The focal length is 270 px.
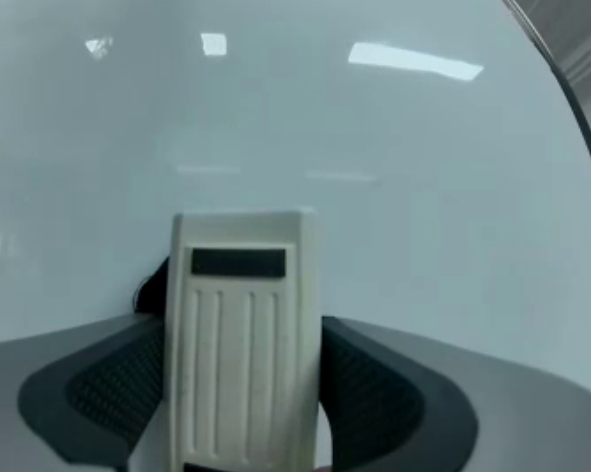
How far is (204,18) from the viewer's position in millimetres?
164

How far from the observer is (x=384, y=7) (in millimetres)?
195

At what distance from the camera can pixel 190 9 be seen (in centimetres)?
16.1

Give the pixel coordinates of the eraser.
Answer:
[241,391]

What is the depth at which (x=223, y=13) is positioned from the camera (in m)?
0.167

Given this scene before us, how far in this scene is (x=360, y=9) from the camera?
7.50 inches
